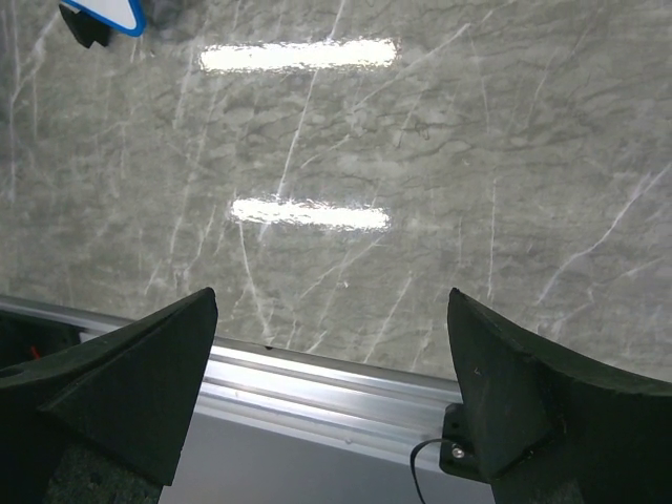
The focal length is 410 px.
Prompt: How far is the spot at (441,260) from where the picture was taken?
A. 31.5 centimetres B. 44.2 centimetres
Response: A

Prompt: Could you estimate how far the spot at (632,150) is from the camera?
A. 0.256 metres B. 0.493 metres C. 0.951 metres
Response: A

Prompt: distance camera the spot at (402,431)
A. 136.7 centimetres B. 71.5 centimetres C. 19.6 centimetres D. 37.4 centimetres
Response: D

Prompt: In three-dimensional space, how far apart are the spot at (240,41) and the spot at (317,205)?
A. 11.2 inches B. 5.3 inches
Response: B

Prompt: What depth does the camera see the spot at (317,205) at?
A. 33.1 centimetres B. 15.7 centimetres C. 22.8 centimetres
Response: A

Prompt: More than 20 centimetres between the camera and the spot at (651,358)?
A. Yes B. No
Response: A

